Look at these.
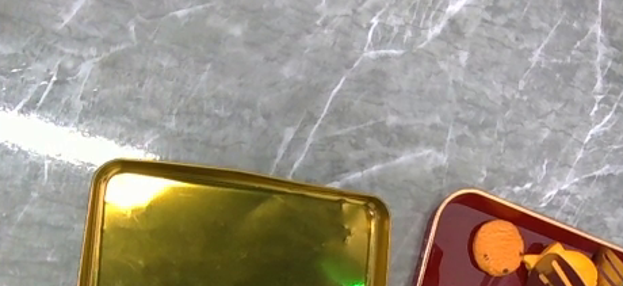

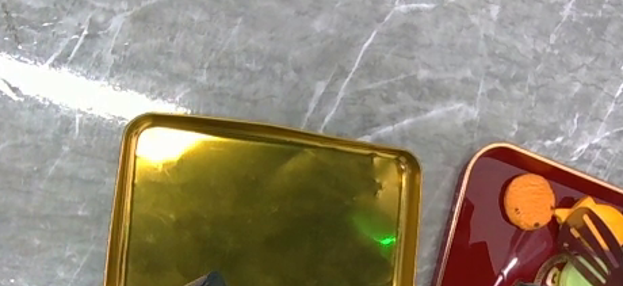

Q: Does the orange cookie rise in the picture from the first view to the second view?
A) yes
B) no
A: A)
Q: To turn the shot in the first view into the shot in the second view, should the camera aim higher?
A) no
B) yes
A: A)
